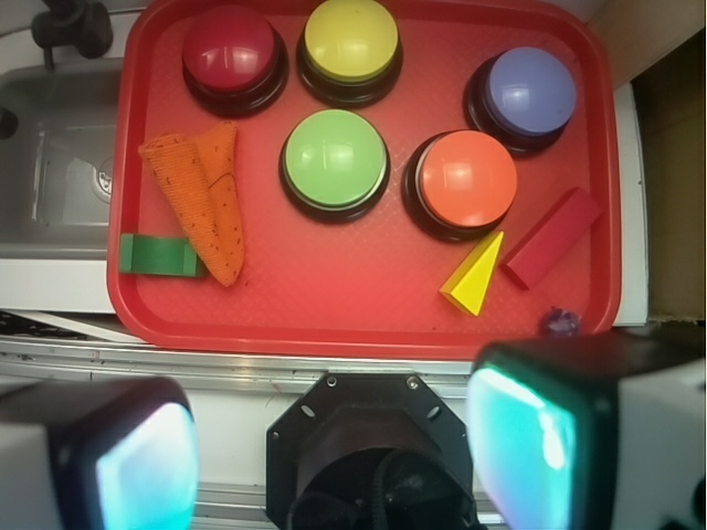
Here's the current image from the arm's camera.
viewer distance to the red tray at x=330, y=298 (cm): 29
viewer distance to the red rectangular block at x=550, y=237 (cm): 28
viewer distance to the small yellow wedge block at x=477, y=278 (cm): 26
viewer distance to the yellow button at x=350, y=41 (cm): 27
